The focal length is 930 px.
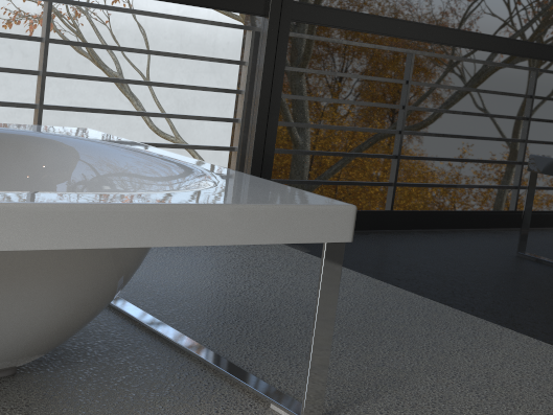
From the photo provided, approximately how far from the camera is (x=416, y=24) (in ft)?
11.5

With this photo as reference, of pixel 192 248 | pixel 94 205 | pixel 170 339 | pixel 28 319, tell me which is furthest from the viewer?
pixel 192 248

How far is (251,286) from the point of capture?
10.8 feet

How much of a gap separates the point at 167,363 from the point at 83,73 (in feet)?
10.9

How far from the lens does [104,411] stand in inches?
79.6

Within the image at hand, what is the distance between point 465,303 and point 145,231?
186 cm

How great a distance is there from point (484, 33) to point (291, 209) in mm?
1610

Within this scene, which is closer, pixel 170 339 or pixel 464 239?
pixel 170 339

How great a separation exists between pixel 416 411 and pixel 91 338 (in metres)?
0.88

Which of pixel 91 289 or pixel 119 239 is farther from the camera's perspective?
pixel 91 289

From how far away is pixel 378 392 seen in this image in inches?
93.7

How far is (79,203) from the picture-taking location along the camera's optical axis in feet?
5.40

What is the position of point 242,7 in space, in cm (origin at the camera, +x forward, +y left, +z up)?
(405, 15, 88)

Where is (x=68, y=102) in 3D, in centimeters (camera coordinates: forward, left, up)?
(534, 121, 61)

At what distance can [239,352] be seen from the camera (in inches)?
100

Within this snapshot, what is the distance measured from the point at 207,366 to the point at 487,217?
4.25ft

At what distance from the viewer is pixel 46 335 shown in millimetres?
2030

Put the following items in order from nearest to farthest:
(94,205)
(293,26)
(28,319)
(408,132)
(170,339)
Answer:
(94,205)
(28,319)
(170,339)
(408,132)
(293,26)

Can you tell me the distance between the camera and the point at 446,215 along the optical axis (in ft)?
11.1

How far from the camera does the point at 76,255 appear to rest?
1.91 m

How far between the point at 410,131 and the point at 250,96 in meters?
4.96

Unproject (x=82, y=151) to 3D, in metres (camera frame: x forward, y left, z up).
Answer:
(2.66, 0.56, 0.16)

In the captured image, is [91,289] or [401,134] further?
[401,134]
